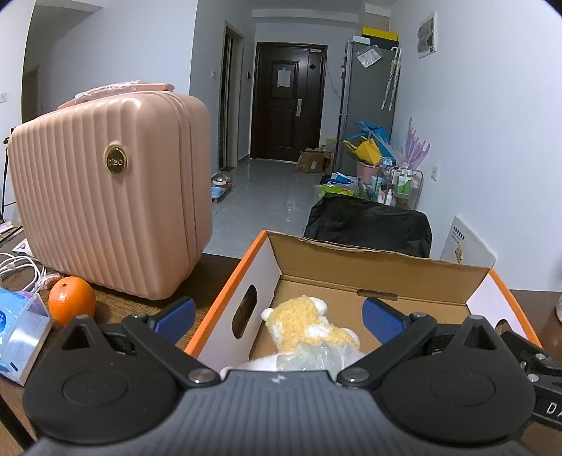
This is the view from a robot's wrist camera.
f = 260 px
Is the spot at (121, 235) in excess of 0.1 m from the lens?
yes
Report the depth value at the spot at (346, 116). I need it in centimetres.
247.2 cm
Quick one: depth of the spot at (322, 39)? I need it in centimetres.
344.0 cm
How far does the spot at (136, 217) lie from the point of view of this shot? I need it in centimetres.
22.7 cm
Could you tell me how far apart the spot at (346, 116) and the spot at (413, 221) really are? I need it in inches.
76.3 in
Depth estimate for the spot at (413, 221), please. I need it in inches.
36.8 in
